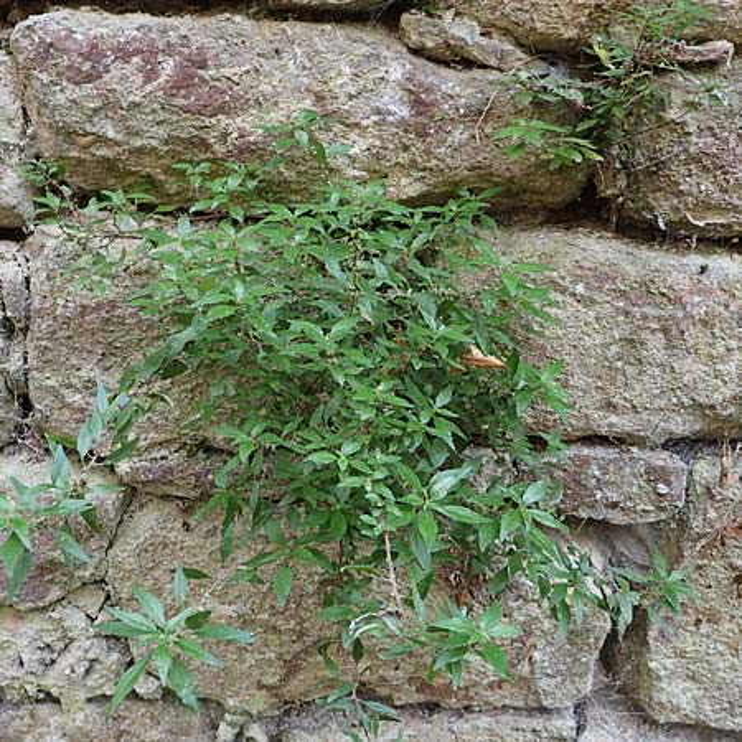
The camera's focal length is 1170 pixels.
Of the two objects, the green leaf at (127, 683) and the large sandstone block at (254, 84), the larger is the large sandstone block.
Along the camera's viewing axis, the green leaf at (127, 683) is 75.3 cm out.
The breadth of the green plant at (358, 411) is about 38.6 cm.
